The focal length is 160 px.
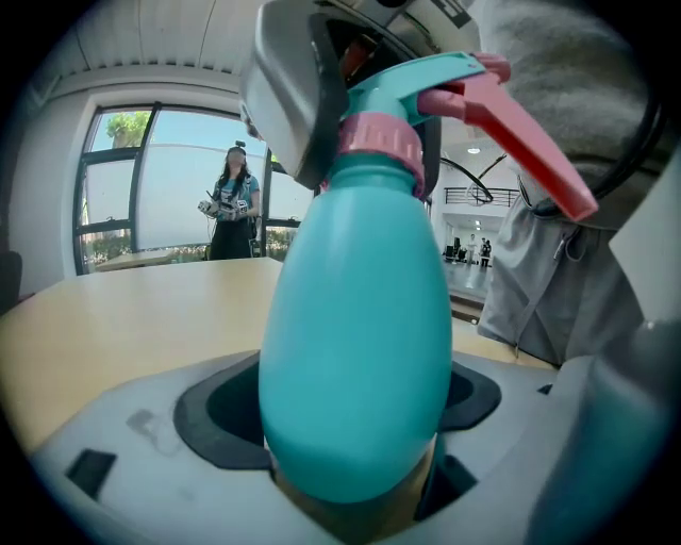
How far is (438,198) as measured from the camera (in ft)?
21.527

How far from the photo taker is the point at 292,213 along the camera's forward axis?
96.70 inches

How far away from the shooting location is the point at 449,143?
1933mm

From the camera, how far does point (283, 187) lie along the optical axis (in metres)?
2.245

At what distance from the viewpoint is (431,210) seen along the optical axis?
636.3 centimetres

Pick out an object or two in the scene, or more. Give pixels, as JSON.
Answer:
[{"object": "person", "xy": [232, 218]}]

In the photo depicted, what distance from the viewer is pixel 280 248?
247.5 centimetres

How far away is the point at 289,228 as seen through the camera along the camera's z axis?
248.9cm

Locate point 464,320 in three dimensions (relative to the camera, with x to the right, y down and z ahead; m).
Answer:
(1.713, 0.699, 1.912)

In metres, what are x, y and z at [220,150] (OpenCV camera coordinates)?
(-1.622, -1.607, 1.519)

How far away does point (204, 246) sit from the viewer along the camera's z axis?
5.566 ft
